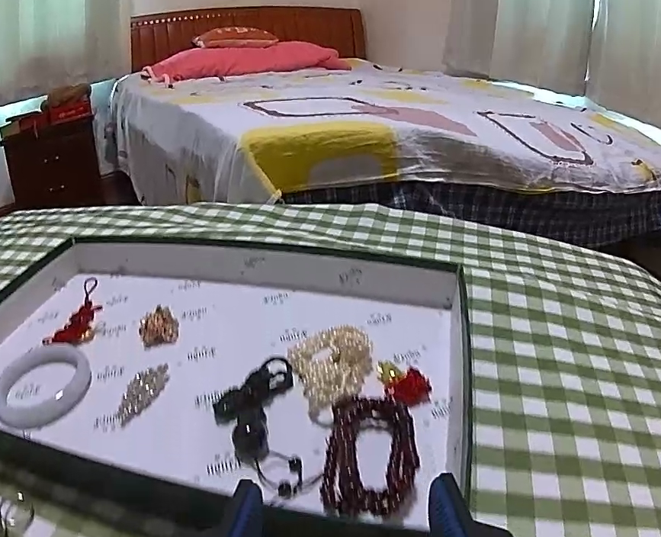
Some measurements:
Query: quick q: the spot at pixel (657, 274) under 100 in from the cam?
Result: Yes.
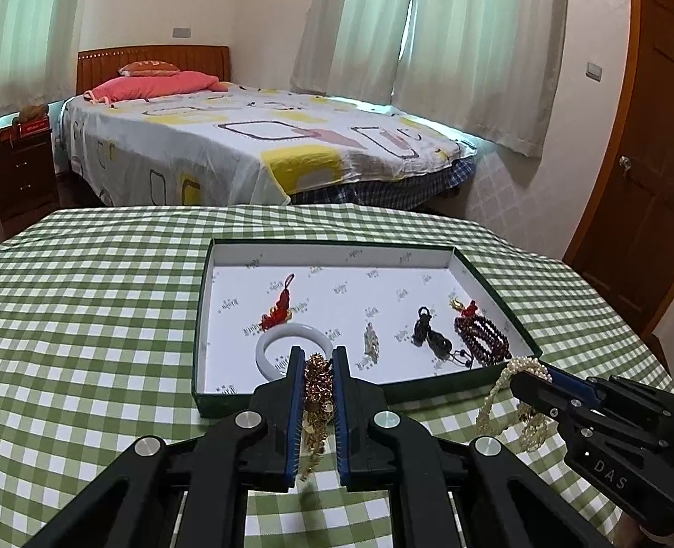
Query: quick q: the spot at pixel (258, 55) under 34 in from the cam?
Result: No.
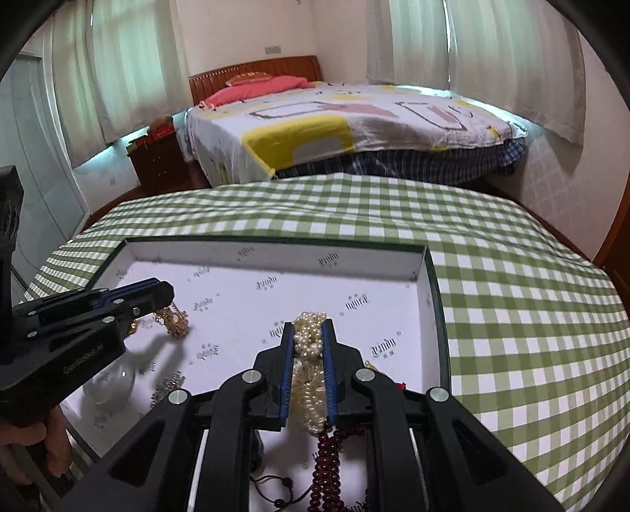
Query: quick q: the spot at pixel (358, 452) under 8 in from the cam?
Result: Yes.
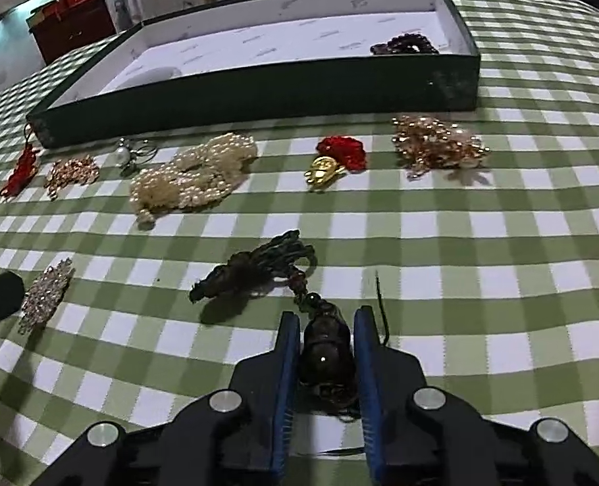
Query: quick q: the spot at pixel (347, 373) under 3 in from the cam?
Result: No.
